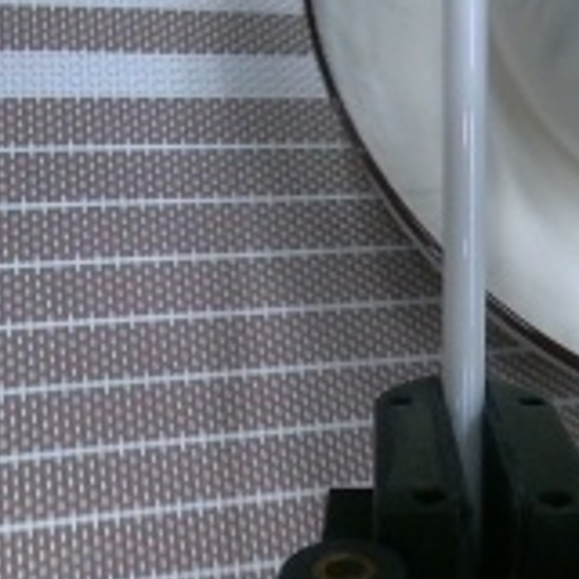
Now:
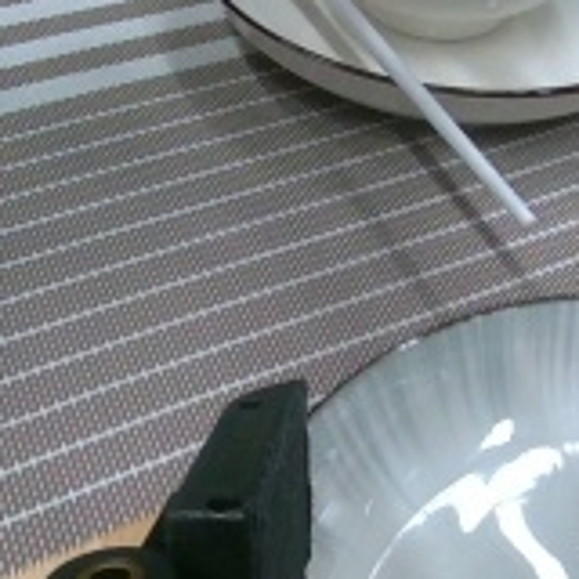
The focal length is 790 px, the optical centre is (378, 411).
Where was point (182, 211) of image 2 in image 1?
[158, 378]
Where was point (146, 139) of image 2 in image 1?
[145, 218]
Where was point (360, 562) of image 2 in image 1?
out of view
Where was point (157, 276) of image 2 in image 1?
[84, 493]
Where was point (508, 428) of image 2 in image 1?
out of view
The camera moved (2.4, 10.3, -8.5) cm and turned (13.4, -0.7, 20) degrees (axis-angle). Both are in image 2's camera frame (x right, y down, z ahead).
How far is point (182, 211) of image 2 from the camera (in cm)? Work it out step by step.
In image 1: (158, 378)
Lens distortion: small
Without the rotation = (158, 378) rotated by (-13.4, 0.7, -20) degrees = (197, 639)
Parallax in y = 639 - 211 = 428 px
Pixels from centre = 639 - 411 = 228 px
Depth = (focal length * move down - pixels from centre * move ahead) / parallax = (790 * 10.3 - 228 * (-8.5)) / 428 = (8137 - (-1938)) / 428 = 10075 / 428 = 23.5 cm
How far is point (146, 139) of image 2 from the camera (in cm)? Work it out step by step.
In image 1: (145, 218)
Lens distortion: small
Without the rotation = (145, 218) rotated by (-13.4, 0.7, -20) degrees = (140, 490)
Parallax in y = 490 - 139 = 351 px
Pixels from centre = 490 - 411 = 79 px
Depth = (focal length * move down - pixels from centre * move ahead) / parallax = (790 * 10.3 - 79 * (-8.5)) / 351 = (8137 - (-671.5)) / 351 = 8808.5 / 351 = 25.1 cm
